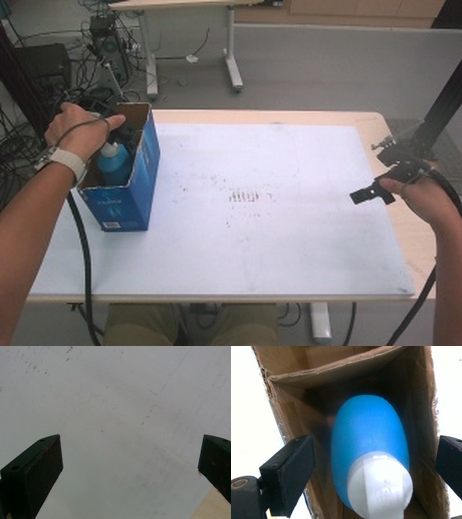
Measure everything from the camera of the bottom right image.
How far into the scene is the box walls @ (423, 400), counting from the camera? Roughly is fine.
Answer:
124 mm
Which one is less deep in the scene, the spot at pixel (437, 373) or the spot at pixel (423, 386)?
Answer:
the spot at pixel (423, 386)
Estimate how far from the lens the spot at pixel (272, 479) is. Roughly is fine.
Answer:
67 mm
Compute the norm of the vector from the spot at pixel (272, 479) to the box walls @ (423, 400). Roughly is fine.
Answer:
119 mm
